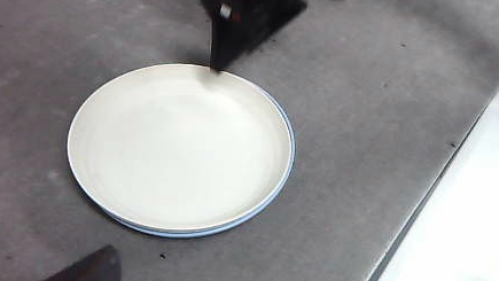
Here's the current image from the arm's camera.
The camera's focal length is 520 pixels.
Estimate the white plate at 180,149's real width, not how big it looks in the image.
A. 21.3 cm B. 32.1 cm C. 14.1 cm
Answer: A
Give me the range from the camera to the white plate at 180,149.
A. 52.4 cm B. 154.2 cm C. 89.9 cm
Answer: A
